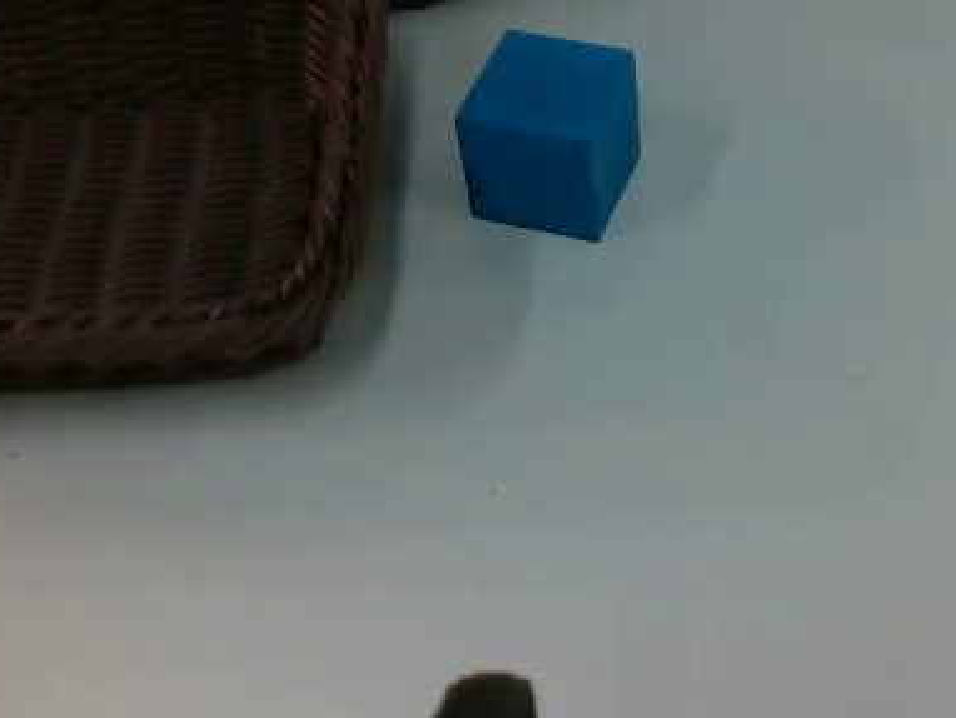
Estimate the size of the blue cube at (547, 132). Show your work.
True size ≈ 6.7 cm
Opposite edges: (532, 229), (563, 39)
Size in pixels = √((563 − 532)² + (229 − 39)²) = 193 px
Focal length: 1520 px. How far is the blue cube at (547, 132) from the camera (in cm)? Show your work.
Distance = focal length × true size / size in pixels = 1520 × 6.7 / 193 = 52.8 cm
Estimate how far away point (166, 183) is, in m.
0.555
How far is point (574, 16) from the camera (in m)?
0.624
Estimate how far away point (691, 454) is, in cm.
47.8
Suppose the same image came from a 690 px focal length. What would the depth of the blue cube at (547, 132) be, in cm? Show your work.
Distance = focal length × true size / size in pixels = 690 × 6.7 / 193 = 24.0 cm
